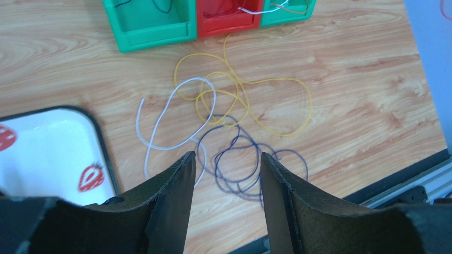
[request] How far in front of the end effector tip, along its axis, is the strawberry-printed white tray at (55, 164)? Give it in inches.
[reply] The strawberry-printed white tray at (55, 164): 3.1 inches.
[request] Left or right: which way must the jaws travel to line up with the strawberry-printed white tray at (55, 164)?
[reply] Left, judging by the image.
